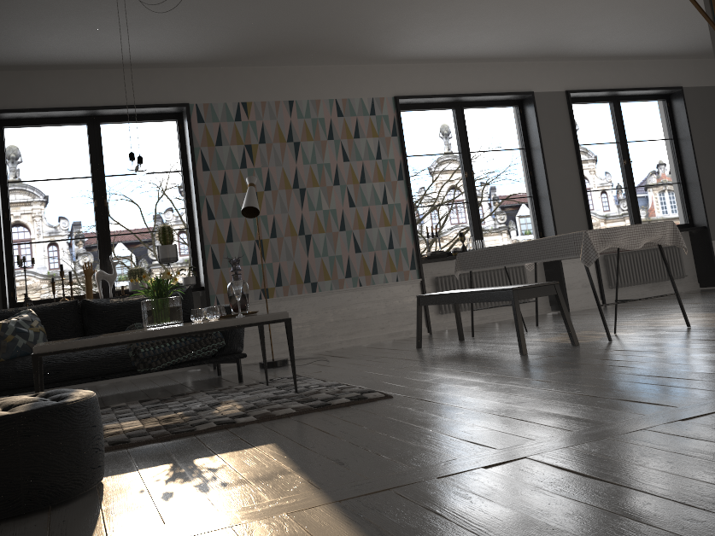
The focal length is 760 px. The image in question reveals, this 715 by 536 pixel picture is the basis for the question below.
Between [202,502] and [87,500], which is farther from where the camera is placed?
[87,500]

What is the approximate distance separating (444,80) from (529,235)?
124 feet

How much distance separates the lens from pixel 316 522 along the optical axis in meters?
2.07

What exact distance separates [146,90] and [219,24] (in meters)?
1.32

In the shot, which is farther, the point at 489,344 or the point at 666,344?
the point at 489,344

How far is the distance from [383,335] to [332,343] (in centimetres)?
56

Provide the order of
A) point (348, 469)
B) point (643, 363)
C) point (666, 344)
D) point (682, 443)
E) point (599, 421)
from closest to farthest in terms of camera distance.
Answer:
point (682, 443) < point (348, 469) < point (599, 421) < point (643, 363) < point (666, 344)

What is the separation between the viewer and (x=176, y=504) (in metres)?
2.44

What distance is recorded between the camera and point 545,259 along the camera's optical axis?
5.84m

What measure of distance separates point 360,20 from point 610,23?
2.87 metres

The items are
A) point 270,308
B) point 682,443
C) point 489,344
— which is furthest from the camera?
point 270,308

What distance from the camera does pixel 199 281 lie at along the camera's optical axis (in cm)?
756

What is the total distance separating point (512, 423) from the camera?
301 cm

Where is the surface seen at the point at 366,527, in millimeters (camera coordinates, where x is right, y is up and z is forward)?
(21, -650, 1974)

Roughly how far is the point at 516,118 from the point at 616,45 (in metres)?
1.42

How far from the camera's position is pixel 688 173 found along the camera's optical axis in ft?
32.3

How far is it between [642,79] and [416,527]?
8921 mm

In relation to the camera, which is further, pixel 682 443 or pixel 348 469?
pixel 348 469

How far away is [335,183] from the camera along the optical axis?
7.93 metres

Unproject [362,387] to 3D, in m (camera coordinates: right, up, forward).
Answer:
(0.03, -0.71, 4.64)

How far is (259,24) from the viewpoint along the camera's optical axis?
6.49m

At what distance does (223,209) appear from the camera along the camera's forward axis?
7.48m

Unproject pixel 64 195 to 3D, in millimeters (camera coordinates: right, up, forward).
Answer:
(-14125, 3468, 35984)
